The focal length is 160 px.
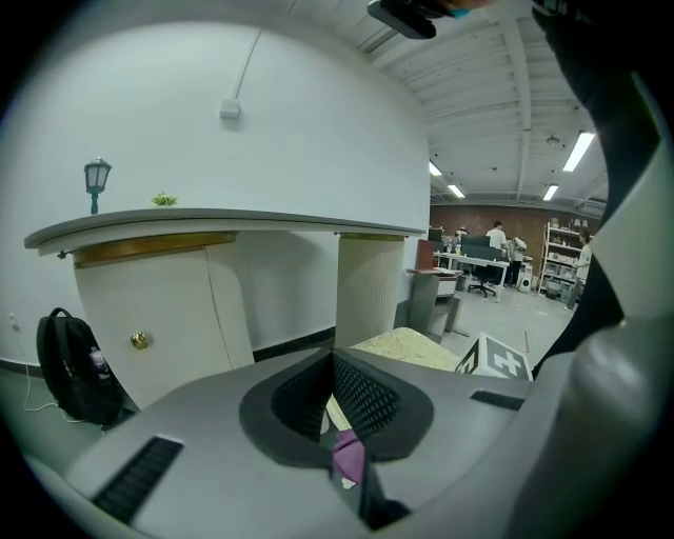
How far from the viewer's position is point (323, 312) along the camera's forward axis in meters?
1.00

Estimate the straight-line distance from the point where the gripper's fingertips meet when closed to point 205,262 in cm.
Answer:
25.8

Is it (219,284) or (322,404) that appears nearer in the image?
(322,404)

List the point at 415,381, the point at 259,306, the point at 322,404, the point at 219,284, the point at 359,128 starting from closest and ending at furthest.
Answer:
the point at 415,381 → the point at 322,404 → the point at 219,284 → the point at 259,306 → the point at 359,128

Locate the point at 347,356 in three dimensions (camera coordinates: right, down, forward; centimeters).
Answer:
(0.9, 5.6, 9.4)

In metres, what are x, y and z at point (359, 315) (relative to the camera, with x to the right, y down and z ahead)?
(0.108, 0.184, 0.625)

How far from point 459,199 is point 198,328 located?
22.320ft

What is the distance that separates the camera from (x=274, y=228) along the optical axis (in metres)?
0.24

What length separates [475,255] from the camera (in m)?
2.53

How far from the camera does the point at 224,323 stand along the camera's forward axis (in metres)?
0.28

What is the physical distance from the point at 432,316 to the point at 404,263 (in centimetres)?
56.0

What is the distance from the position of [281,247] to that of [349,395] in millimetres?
765

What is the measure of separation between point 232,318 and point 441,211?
6.66 m

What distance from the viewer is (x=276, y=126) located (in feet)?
2.00

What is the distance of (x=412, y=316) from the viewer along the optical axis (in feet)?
5.23

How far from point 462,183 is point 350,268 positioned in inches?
212.24

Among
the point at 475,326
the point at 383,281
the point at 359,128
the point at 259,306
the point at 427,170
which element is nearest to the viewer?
the point at 383,281

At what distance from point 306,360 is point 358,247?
0.51 meters

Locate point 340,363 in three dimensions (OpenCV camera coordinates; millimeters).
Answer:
(5, 60, 93)

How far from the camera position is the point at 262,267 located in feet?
2.42

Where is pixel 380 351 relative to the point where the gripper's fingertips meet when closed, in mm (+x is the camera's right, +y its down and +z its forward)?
(117, 160, 271)

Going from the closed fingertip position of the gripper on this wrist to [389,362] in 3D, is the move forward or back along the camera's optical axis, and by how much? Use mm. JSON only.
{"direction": "back", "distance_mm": 26}

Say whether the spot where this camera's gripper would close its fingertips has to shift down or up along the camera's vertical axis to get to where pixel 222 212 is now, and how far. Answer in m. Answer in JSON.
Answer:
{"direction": "up", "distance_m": 0.126}

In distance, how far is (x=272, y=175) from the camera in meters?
0.67

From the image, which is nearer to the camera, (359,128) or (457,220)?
(359,128)

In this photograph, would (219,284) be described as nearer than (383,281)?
Yes

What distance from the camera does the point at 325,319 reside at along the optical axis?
1022mm
